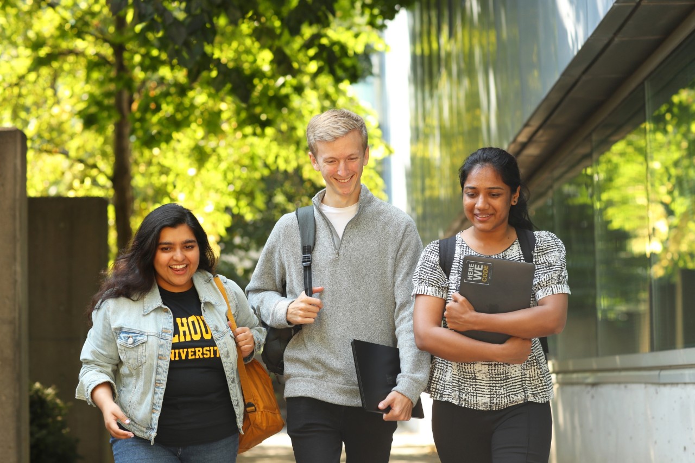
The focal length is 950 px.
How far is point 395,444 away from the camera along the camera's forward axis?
45.8ft

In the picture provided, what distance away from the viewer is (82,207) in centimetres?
960

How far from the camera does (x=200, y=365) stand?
12.5 ft

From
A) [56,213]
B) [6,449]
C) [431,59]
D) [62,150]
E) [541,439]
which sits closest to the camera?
[541,439]

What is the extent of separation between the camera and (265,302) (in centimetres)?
393

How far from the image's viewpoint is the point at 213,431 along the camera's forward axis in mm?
3803

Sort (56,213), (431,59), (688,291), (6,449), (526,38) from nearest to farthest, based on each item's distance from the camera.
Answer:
(688,291)
(6,449)
(526,38)
(56,213)
(431,59)

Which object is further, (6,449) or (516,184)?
(6,449)

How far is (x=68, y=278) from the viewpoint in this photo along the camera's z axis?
9.44 m

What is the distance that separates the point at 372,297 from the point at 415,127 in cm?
1570

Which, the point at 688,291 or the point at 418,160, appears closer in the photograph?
the point at 688,291

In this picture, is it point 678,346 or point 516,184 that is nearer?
point 516,184

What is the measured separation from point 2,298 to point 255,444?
2781 mm

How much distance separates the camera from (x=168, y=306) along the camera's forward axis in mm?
3881

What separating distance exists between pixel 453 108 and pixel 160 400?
9.34 m

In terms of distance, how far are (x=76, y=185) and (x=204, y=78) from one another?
6.99 meters

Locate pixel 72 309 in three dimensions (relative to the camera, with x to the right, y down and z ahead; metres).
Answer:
(-2.70, 0.77, 9.37)

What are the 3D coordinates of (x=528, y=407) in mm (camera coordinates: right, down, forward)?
(675, 657, 3553)

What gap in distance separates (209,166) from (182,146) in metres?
0.69

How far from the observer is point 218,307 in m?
3.93

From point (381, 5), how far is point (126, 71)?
3.59m

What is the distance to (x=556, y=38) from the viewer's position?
246 inches

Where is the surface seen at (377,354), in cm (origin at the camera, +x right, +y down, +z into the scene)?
(12, 48, 372)
